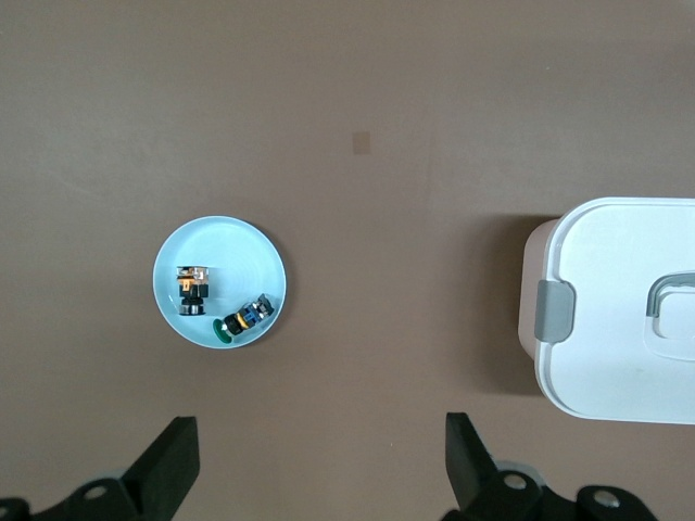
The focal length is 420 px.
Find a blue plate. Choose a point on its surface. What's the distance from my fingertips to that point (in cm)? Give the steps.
Where the fingertips would meet: at (324, 424), depth ≈ 16.4 cm
Blue plate: at (244, 263), depth ≈ 58.7 cm
Ahead = object depth - fingertip depth = 58.7 - 16.4 = 42.3 cm
Right of the fingertips ≈ -13.8 cm
Down from the fingertips ≈ -6.5 cm
Straight-line distance = √(ahead² + right² + down²) = √(42.3² + (-13.8)² + (-6.5)²) = 45.0 cm
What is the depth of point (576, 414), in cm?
44.6
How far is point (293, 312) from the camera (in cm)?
59.3
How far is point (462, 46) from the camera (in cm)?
54.7
